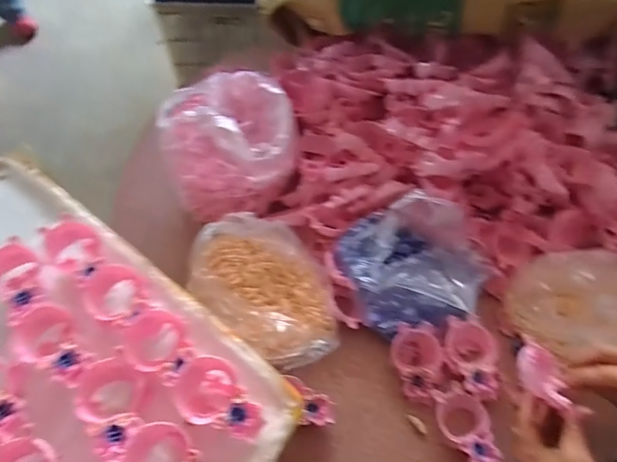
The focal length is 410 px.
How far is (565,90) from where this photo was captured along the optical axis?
2.143ft

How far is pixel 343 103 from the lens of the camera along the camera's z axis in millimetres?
714

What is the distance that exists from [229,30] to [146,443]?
1785 millimetres

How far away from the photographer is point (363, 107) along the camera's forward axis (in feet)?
2.338

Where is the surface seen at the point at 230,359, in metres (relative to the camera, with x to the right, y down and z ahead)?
(-0.082, 0.133, 0.417)

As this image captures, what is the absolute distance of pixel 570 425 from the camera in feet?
1.519

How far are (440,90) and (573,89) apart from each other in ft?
0.710

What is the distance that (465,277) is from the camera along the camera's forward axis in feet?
1.918

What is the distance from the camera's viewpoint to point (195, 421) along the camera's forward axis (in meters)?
0.376

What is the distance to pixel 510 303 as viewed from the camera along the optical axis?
2.008ft

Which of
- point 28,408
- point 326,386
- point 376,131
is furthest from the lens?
point 376,131

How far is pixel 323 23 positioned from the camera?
69.7cm

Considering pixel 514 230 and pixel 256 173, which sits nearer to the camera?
pixel 256 173

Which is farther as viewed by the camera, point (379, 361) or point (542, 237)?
point (542, 237)

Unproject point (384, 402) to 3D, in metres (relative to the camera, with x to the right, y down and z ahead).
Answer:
(0.099, 0.226, 0.549)

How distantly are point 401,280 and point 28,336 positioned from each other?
43.8 centimetres

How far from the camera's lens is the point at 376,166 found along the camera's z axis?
25.61 inches

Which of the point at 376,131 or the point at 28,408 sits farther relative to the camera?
the point at 376,131

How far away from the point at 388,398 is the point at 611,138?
529mm

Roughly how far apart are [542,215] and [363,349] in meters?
0.352

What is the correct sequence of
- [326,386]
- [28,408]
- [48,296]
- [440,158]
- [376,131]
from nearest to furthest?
[28,408], [48,296], [326,386], [440,158], [376,131]

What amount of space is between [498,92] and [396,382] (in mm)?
476

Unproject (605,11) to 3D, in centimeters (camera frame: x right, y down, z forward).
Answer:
(41.9, -31.3, 61.6)
